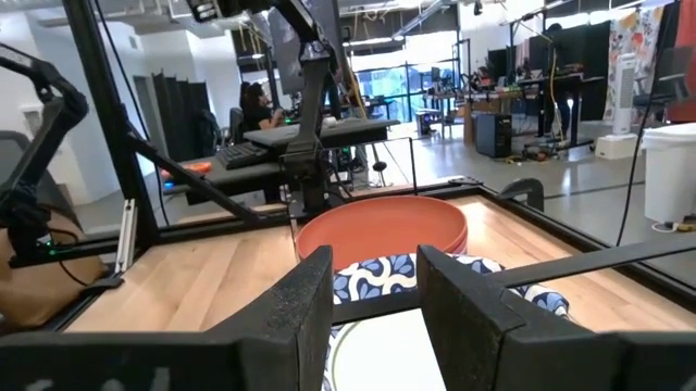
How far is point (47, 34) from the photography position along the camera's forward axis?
15.117 feet

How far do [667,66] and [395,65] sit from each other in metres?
3.211

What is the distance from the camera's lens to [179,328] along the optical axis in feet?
1.455

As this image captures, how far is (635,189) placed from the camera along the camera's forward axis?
121.18 inches

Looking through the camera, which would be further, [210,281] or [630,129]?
[630,129]

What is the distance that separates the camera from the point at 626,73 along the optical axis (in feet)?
13.268

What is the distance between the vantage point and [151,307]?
500mm

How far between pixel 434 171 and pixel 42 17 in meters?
5.415

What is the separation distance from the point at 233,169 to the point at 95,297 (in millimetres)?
618

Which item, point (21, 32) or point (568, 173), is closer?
point (568, 173)

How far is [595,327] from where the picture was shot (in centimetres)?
35.0

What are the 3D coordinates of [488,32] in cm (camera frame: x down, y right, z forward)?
(-244.2, 211.6, 511.4)

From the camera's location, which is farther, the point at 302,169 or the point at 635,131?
the point at 635,131

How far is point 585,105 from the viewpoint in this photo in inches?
186.24

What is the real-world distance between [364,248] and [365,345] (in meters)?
0.198

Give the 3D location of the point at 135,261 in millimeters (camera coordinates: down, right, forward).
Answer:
(122, -406, 677)

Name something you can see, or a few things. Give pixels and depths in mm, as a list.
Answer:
- blue-and-white plate [383,356]: 254 mm

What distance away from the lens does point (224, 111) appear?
5.398 meters
